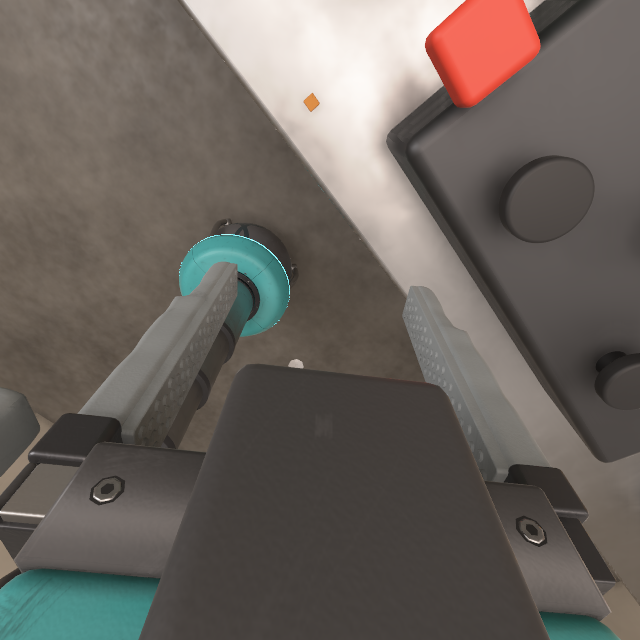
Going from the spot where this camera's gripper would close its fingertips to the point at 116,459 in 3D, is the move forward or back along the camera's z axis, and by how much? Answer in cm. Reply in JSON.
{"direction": "back", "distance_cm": 10.9}

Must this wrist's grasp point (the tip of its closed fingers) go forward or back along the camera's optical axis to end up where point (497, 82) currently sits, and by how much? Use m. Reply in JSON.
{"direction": "forward", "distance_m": 0.089}

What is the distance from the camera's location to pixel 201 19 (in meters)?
0.417

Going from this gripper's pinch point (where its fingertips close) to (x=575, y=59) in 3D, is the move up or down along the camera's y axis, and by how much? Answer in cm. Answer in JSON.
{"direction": "up", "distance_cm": 19.2}

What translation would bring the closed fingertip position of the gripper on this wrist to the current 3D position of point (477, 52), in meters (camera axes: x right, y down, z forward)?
(0.110, -0.174, 0.080)

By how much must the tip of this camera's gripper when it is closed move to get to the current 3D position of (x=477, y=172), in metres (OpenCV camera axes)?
(0.144, -0.121, 0.155)

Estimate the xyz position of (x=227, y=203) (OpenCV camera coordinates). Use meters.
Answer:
(-0.358, -0.451, 1.360)

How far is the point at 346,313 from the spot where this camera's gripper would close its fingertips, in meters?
1.419

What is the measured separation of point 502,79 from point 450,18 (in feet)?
0.183

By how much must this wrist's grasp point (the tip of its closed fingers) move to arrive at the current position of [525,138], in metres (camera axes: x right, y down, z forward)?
(0.179, -0.145, 0.140)

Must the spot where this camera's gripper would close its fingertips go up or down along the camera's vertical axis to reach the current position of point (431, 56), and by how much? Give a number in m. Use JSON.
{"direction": "up", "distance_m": 0.185}

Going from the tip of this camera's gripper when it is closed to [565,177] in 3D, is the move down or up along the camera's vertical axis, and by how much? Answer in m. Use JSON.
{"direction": "up", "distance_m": 0.100}

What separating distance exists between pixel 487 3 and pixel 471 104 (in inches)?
2.27

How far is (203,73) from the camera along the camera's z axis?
1.152m

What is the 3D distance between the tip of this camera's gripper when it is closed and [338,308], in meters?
1.406

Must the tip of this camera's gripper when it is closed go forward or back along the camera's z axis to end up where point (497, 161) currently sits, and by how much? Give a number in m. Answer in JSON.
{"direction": "forward", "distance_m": 0.150}

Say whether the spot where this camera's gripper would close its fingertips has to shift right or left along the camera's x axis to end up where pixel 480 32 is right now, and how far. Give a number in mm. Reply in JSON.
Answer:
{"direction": "right", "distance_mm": 109}

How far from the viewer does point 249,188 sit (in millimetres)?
1328

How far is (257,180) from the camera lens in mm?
1312

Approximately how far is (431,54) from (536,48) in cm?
7.1
